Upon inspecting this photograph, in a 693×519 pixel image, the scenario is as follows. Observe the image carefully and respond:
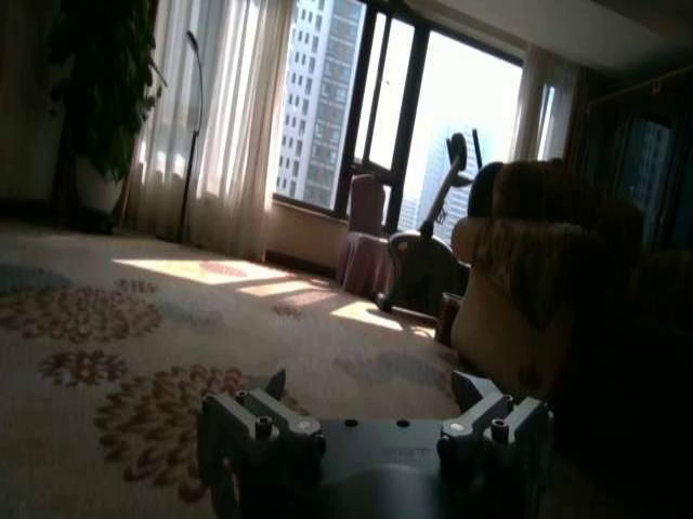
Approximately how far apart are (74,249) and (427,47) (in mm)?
3550

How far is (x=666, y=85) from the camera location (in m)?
2.983

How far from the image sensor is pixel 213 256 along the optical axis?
122.09 inches

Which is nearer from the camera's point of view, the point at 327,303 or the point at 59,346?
the point at 59,346

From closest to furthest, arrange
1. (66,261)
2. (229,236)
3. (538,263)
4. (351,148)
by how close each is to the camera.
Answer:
(538,263)
(66,261)
(229,236)
(351,148)

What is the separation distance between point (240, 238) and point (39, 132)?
5.288ft

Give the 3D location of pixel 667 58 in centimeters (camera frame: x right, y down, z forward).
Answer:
(295.5, -143.9, 326.7)

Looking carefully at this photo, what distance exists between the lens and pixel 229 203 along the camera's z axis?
342.6 cm

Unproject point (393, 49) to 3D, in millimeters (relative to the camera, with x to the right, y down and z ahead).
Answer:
(465, -1767, 3833)

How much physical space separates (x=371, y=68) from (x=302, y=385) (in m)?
3.190

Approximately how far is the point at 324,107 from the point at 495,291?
8.517ft

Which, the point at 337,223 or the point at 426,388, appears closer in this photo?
the point at 426,388

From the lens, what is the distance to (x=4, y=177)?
2.405 metres

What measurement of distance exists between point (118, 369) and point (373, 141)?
3.119 meters

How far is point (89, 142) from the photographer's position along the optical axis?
2514 millimetres

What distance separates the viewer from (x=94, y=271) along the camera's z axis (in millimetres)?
1854

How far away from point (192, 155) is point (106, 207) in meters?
0.814

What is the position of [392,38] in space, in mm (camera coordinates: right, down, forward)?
(453, -1852, 3824)

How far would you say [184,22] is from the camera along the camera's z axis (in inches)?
129.70

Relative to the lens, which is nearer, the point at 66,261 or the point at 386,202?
the point at 66,261

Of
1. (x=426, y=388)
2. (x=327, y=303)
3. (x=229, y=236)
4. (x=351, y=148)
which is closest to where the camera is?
(x=426, y=388)

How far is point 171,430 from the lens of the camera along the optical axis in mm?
881

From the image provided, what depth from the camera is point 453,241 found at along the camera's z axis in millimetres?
2140
